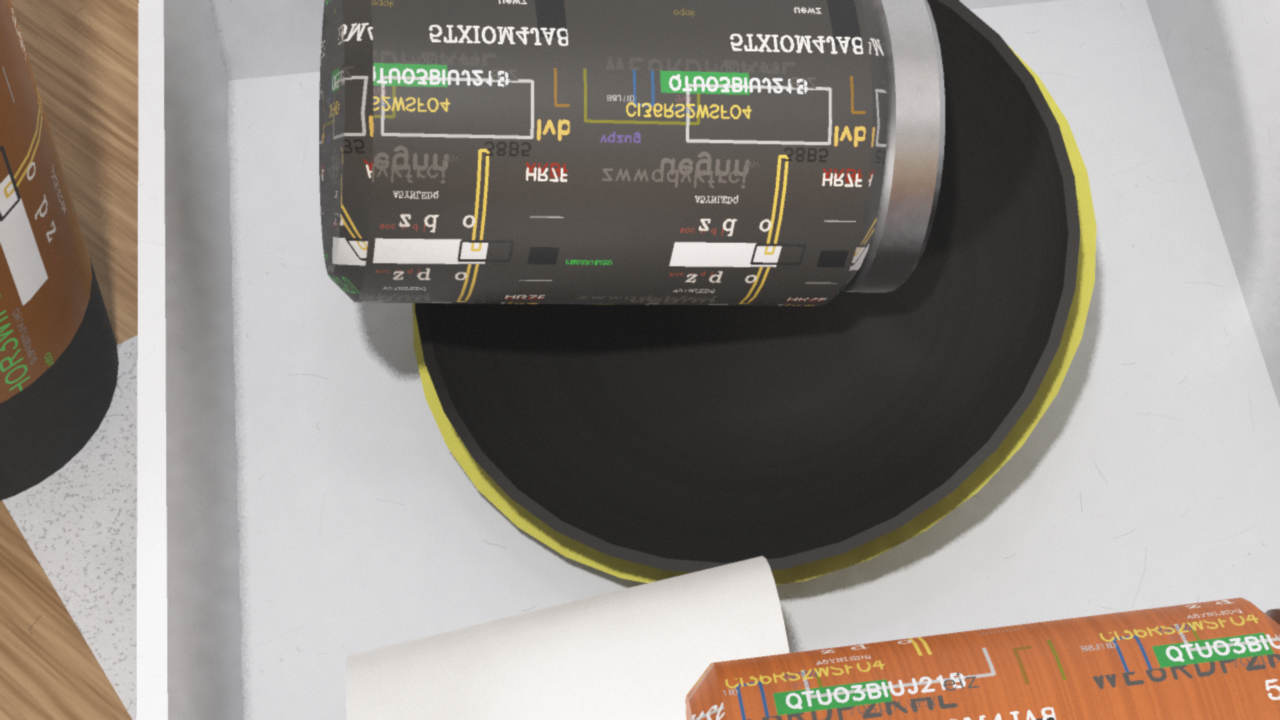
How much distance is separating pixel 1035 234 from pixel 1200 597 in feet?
0.347

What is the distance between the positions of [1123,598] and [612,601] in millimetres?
155

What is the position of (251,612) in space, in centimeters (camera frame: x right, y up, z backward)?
(-10.2, -6.6, -65.4)

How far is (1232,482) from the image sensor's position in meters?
0.674

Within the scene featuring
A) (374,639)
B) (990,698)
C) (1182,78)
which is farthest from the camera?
(1182,78)

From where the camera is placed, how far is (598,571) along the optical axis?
660 millimetres

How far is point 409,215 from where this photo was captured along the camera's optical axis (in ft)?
1.892

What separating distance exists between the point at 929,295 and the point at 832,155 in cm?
8.4

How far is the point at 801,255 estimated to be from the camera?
1.979 ft

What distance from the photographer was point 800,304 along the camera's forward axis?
24.80 inches

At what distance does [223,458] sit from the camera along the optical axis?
652 millimetres

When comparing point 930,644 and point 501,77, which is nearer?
point 930,644

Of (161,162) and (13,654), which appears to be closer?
(161,162)

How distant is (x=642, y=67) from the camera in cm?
58.1

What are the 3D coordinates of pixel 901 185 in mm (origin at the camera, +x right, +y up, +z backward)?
(63, 42, -600)

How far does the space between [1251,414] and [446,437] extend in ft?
0.728

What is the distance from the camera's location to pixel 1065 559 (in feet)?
2.166
